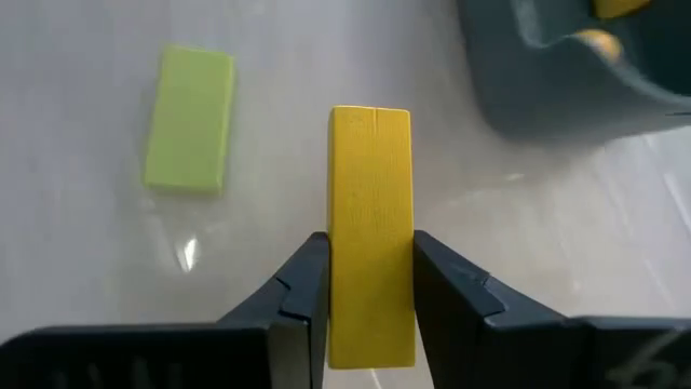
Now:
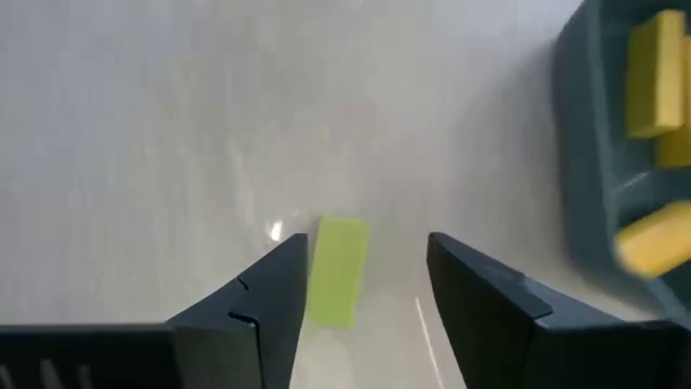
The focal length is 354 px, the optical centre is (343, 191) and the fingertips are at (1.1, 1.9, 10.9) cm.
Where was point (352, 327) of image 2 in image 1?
[222, 196]
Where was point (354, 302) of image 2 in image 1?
[221, 165]
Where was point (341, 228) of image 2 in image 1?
[197, 62]
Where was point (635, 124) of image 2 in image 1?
out of view
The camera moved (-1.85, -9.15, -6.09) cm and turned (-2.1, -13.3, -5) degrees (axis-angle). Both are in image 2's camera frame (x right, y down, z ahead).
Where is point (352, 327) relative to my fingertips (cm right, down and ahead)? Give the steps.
In image 1: (222, 196)
Lens distortion: small
With the camera's turn undone = (222, 196) rotated by (2.1, 13.3, 5) degrees = (309, 176)
Parallax in y = 176 - 327 = -151 px
Pixels from centre = 176 - 191 = -15 px
Depth = (focal length * move down - pixels from centre * move ahead) / parallax = (354 * (-9.15) - (-15) * (-6.09)) / (-151) = (-3239.1 - 91.35) / (-151) = -3330.45 / (-151) = 22.1 cm
Right of the camera = (x - centre x) * depth / focal length = (352 - 343) * 22.1 / 354 = 0.6 cm
Down from the camera = (y - centre y) * depth / focal length = (327 - 191) * 22.1 / 354 = 8.5 cm
Offset = (right, down, depth) - fingertips = (0.6, 8.5, 22.1) - (1.1, 1.9, 10.9) = (-0.5, 6.6, 11.2) cm
Would closing now pinch that exact spot? no
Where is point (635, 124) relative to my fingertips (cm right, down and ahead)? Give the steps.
In image 1: out of view, so can't triangulate
Estimated depth ≈ 21.7 cm
Right of the camera ≈ 18.2 cm
Down from the camera ≈ -4.2 cm
Offset = (right, down, depth) - fingertips = (18.2, -4.2, 21.7) - (1.1, 1.9, 10.9) = (17.1, -6.1, 10.8) cm
Would closing now pinch that exact spot? no
